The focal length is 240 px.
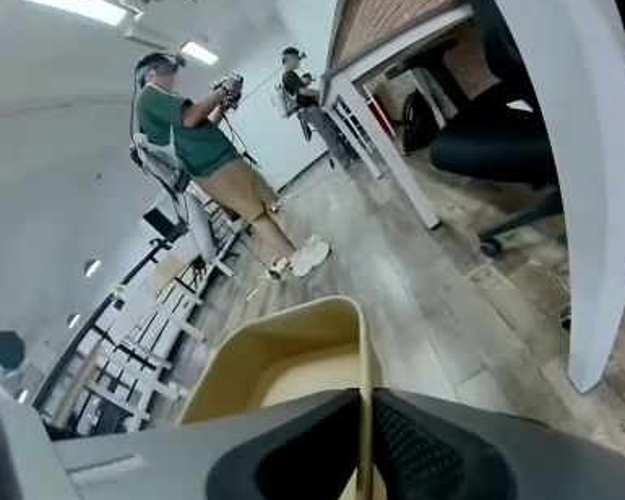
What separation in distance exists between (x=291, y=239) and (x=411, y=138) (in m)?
1.441

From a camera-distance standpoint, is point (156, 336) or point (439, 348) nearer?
point (439, 348)

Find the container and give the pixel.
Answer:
(281, 366)

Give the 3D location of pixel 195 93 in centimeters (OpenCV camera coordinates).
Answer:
(-264.8, -338.0, 480.8)

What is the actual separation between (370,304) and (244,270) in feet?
7.325

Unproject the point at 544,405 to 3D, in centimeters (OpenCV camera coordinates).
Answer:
(45.1, 31.3, 29.2)

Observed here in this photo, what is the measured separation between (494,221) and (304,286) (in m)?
1.078

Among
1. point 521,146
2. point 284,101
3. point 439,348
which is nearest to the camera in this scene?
point 521,146

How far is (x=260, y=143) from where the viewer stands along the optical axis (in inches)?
212.55

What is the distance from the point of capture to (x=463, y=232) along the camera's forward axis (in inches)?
32.48

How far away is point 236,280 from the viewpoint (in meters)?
2.848

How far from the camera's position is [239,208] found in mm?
1374

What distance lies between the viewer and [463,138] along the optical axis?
1.271 feet

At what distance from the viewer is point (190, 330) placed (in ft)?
7.178

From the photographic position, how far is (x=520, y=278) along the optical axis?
52.4cm

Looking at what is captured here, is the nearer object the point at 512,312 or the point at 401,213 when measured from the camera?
the point at 512,312

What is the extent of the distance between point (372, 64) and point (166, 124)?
1.024m

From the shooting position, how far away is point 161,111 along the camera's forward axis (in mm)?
1084
